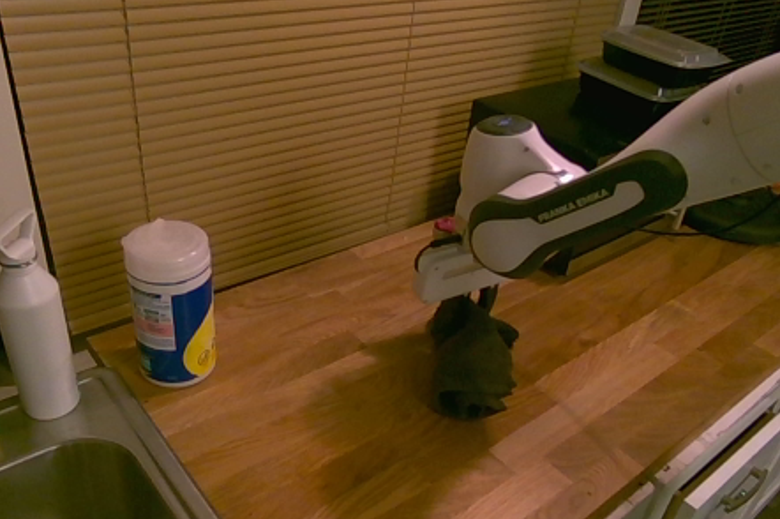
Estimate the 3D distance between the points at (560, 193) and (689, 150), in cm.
12.4
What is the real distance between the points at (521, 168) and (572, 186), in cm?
14.3
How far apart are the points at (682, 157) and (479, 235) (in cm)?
22.3
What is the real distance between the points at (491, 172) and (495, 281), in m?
0.203
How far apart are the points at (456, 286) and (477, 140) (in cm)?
21.7
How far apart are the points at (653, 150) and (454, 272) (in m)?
0.354
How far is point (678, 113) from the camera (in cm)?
64.9
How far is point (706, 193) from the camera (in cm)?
64.5
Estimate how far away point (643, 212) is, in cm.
66.2
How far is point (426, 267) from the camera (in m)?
0.923
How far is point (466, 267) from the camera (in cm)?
95.1
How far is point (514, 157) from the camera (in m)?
0.825
